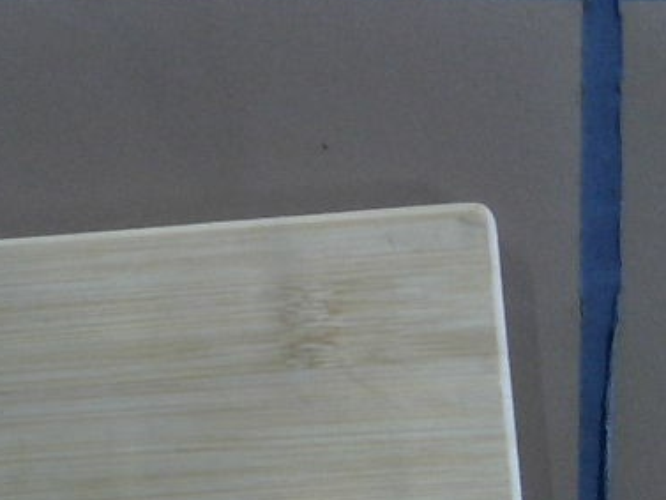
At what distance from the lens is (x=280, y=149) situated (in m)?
0.20

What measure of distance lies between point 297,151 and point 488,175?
0.152 ft

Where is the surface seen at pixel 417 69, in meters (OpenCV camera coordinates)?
(0.020, -0.044, 0.207)

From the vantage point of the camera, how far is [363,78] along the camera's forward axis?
20.6 centimetres

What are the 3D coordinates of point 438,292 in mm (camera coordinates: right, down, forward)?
(23, 10, 186)

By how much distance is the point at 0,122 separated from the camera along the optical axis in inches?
7.82

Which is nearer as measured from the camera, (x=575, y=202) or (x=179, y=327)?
(x=179, y=327)

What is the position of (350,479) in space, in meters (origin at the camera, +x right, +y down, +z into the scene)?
(0.004, 0.050, 0.179)

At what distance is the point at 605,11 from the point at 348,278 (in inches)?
3.68

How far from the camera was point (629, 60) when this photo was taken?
0.692 feet

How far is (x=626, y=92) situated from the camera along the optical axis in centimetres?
21.0

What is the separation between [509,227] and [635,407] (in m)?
0.05

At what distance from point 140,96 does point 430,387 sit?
99mm

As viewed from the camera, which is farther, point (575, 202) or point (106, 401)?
point (575, 202)

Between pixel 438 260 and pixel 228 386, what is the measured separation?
5.4 cm

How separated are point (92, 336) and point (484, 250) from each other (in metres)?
0.09

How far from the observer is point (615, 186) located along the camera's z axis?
0.21m

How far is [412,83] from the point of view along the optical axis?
0.678 feet

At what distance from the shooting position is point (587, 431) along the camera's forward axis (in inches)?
7.81

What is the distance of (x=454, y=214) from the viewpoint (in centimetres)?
18.8
